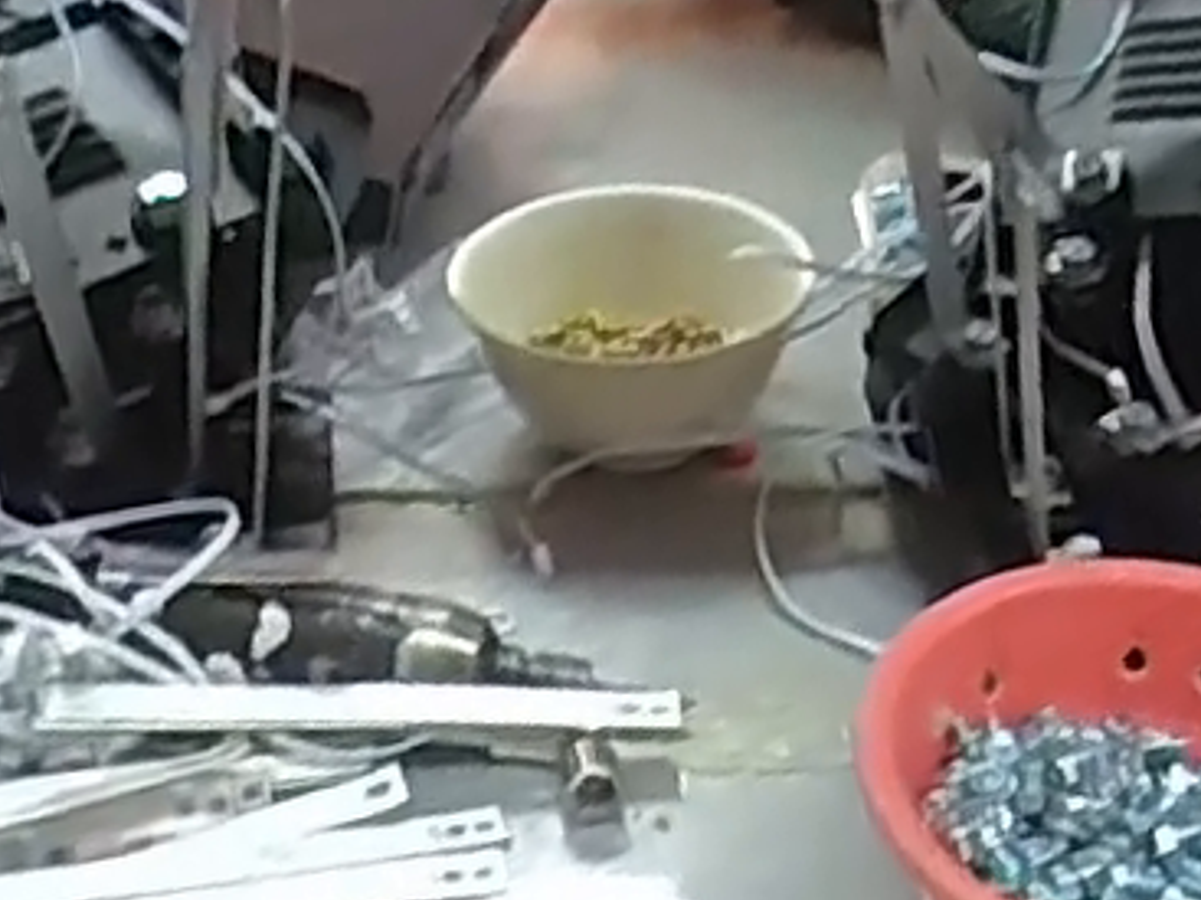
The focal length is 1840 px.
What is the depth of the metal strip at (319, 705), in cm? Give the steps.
Edges: (37, 709), (686, 709)
Real size ≈ 22.3 cm
Size in pixels = 686 - 37 = 649 px
Depth = focal length · real size / size in pixels = 1840 · 22.3 / 649 = 63.2 cm
